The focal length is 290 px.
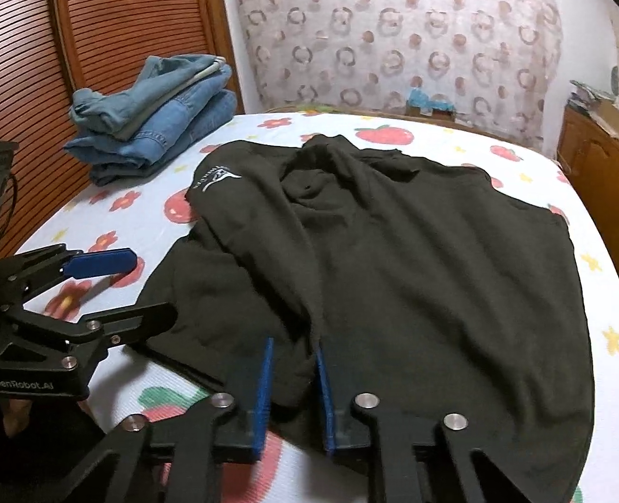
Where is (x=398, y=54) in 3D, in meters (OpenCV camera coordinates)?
(0.618, -1.337, 1.646)

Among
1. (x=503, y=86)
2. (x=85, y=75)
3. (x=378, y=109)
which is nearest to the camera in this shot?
(x=85, y=75)

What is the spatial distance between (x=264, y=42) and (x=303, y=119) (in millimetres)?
1956

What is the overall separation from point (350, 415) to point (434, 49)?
7.123 ft

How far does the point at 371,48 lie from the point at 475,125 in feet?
2.864

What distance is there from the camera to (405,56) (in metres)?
1.638

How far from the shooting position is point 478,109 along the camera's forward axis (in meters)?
1.637

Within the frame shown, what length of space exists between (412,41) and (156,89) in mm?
1871

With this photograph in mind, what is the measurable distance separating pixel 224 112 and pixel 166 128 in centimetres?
16.2

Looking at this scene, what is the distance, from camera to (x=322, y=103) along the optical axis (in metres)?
2.098

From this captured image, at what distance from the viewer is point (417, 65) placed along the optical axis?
64.80 inches

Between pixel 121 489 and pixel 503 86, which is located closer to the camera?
pixel 121 489

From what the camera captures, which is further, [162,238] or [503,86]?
[503,86]

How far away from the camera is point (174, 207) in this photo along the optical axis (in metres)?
0.315

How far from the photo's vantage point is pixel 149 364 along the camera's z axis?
0.140 meters

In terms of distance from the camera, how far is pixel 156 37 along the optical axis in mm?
818

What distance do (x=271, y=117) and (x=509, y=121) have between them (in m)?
1.850

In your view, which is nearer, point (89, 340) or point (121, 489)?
point (121, 489)

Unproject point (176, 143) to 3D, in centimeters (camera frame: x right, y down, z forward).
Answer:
(-22.1, -18.7, 44.9)

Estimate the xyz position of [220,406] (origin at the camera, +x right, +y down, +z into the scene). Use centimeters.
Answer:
(-2.3, 4.0, 6.8)

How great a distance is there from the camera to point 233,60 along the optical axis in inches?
51.69

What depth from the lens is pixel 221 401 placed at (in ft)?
0.226

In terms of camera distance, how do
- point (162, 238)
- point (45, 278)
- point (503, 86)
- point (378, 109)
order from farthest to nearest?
point (378, 109), point (503, 86), point (162, 238), point (45, 278)
